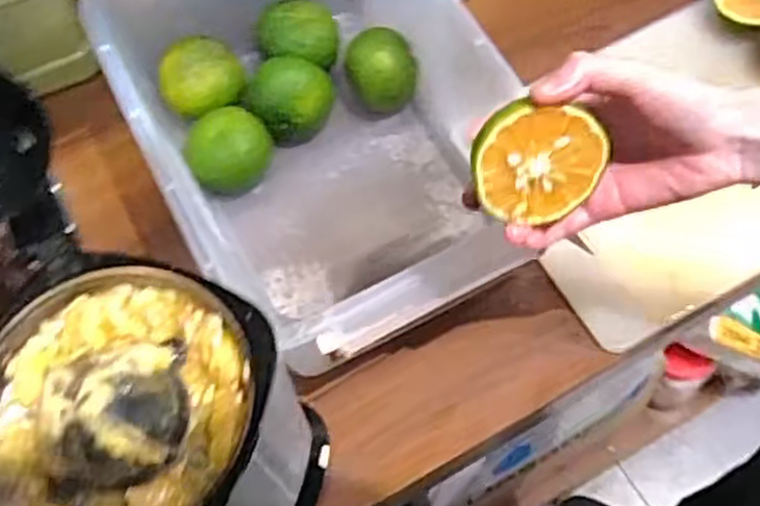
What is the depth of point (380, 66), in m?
0.689
